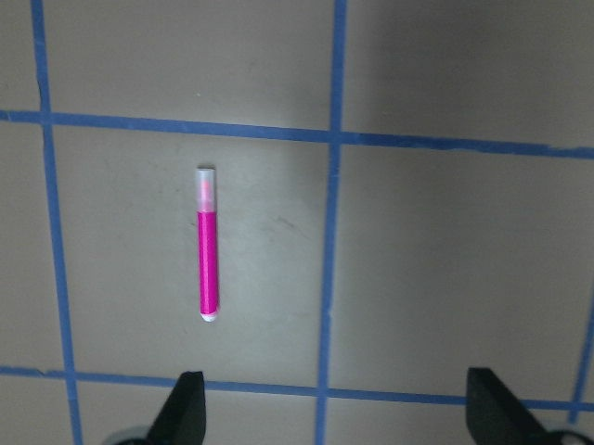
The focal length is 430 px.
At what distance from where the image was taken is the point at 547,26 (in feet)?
1.09

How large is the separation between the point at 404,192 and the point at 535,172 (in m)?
0.11

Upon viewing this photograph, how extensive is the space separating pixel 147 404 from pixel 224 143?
0.27 metres

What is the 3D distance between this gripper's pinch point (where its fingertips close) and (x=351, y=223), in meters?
0.23

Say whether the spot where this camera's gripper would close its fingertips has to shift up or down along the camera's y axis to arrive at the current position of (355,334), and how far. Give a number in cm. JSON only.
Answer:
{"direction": "down", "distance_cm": 4.5}

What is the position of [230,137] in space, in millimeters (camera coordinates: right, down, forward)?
(-58, -73, 360)

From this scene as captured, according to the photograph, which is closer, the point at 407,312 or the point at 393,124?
the point at 393,124

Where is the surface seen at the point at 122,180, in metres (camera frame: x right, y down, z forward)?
(-0.153, -0.038, 0.373)

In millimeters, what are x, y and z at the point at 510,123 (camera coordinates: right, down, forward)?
(171, -82, 350)

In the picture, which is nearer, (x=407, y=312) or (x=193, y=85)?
(x=193, y=85)

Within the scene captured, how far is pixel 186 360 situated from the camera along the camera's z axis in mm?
413

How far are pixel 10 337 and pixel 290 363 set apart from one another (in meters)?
0.27

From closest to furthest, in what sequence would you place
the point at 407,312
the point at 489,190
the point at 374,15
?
1. the point at 374,15
2. the point at 489,190
3. the point at 407,312

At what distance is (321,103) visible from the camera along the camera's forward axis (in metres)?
0.35

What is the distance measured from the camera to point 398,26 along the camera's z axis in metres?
0.34

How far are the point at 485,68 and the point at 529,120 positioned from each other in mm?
56

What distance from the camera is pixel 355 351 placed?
40.3cm

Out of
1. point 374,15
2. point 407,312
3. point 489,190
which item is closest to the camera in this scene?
point 374,15

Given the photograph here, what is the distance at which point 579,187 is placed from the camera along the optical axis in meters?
0.36

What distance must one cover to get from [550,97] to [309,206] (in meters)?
0.21

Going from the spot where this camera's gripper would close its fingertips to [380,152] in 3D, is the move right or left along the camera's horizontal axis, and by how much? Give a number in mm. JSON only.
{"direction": "right", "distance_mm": 55}

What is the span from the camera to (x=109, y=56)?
34.8cm

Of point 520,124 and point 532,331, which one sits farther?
point 532,331

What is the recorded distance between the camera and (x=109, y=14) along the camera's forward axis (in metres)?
0.34

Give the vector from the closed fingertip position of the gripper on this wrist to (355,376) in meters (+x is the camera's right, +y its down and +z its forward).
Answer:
(0.040, 0.088, 0.249)

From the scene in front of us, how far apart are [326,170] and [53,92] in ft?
0.77

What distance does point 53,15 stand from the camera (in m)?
0.34
